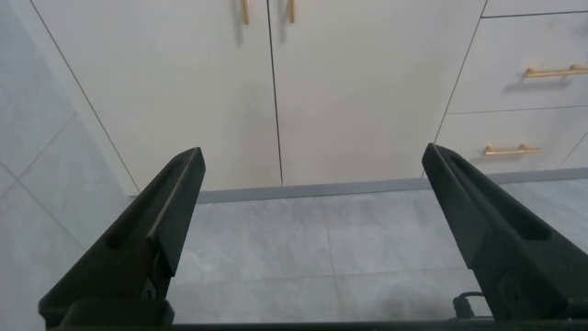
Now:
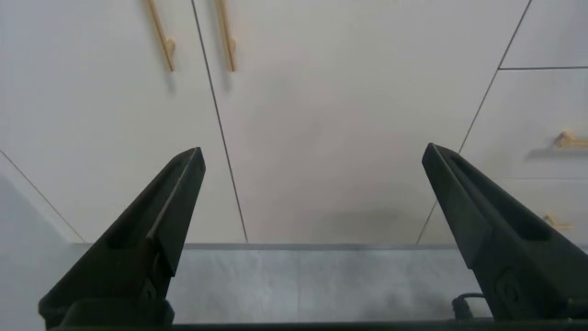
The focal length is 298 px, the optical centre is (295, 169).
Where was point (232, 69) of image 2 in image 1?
[292, 20]
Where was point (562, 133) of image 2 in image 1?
[528, 69]
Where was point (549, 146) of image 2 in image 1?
[520, 80]
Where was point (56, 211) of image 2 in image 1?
[124, 160]
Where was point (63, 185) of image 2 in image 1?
[137, 133]
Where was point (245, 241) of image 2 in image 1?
[281, 184]
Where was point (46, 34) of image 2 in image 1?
out of view
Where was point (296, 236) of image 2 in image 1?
[323, 176]
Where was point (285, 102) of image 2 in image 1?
[325, 48]
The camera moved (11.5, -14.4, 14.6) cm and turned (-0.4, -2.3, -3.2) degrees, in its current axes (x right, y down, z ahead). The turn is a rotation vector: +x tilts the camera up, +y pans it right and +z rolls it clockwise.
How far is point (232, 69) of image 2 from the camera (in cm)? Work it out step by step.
Match in image 1: (292, 20)
Lens distortion: small
With the camera's turn undone = (292, 20) rotated by (0.4, 2.3, 3.2) degrees = (312, 18)
Parallax in x = 312 - 232 = 80 px
Pixels from centre = 312 - 295 = 17 px
Depth = (focal length * move right - pixels from centre * move ahead) / parallax = (298 * 11.5 - 17 * 14.6) / 80 = (3427 - 248.2) / 80 = 3178.8 / 80 = 39.7 cm
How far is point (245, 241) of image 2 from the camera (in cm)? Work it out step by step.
Match in image 1: (281, 184)
Lens distortion: small
With the camera's turn undone = (281, 184) rotated by (0.4, 2.3, 3.2) degrees = (292, 181)
Parallax in y = 181 - 241 = -60 px
Pixels from centre = 181 - 169 = 12 px
Depth = (focal length * move down - pixels from centre * move ahead) / parallax = (298 * (-14.4) - 12 * 14.6) / (-60) = (-4291.2 - 175.2) / (-60) = -4466.4 / (-60) = 74.4 cm
